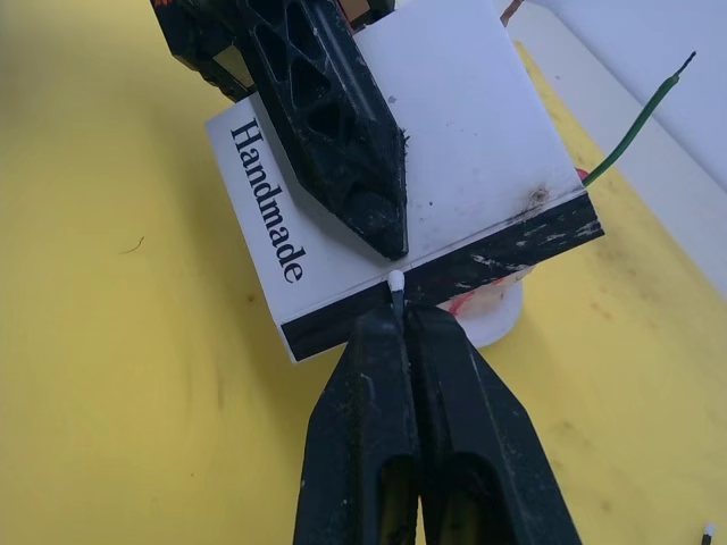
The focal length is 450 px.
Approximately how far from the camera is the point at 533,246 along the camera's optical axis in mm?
109

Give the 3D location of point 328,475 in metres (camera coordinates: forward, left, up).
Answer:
(0.060, 0.005, -0.029)

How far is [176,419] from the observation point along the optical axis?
6.23 inches

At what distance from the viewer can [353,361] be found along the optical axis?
75 millimetres

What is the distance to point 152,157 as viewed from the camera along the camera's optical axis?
222 millimetres

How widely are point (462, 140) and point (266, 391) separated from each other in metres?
0.123

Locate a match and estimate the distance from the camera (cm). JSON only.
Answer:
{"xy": [395, 284], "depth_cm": 11.2}

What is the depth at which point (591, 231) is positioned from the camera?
10.6 centimetres

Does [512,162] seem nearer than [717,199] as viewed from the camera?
Yes

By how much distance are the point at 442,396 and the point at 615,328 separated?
0.278 meters

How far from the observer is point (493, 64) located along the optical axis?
111 millimetres

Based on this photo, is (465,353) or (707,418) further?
(707,418)

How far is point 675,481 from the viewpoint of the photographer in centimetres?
23.6

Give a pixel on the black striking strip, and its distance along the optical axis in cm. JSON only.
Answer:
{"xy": [477, 273], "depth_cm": 11.3}

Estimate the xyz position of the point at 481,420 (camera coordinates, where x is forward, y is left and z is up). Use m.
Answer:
(0.063, -0.017, -0.022)

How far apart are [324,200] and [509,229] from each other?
1.86 inches

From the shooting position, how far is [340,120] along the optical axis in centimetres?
11.0

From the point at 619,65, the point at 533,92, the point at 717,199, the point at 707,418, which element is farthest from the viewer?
the point at 619,65

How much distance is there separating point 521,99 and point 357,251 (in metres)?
0.056
